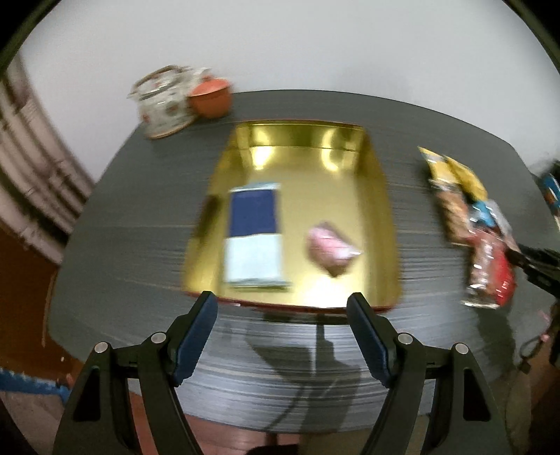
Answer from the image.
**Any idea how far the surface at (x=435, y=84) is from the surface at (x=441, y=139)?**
Around 18.3 cm.

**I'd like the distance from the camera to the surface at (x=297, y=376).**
Roughly 15.5 cm.

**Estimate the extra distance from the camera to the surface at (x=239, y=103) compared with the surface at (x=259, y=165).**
Estimated 11.6 cm.

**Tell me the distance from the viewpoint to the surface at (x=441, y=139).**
That's 32.0 cm.

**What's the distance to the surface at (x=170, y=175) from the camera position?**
28.7 cm or so.

